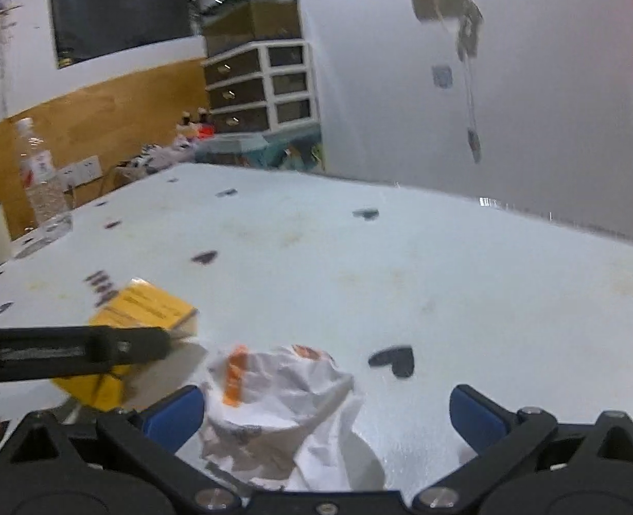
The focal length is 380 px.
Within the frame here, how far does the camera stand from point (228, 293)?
305 mm

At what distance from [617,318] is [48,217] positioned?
2.551 ft

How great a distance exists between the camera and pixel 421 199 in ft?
1.396

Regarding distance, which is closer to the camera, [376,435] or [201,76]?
[376,435]

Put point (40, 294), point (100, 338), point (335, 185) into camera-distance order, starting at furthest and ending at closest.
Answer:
1. point (335, 185)
2. point (40, 294)
3. point (100, 338)

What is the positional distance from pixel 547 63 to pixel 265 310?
81.7cm

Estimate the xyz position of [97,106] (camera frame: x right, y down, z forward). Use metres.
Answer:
(-0.833, -0.590, 1.207)

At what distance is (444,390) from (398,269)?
0.130 metres

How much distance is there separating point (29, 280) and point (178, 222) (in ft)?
0.777

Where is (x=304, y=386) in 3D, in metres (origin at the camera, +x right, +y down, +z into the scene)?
(-0.004, 0.043, 0.124)

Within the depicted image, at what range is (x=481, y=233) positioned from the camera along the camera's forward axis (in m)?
0.329

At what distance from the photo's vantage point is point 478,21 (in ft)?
2.388

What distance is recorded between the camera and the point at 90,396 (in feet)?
0.529

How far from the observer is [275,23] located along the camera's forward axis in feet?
3.451

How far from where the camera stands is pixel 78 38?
1094mm

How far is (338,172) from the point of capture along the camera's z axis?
129.5 centimetres

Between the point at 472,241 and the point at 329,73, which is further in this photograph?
the point at 329,73

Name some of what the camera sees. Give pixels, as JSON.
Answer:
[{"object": "crumpled white wrapper", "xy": [281, 410]}]
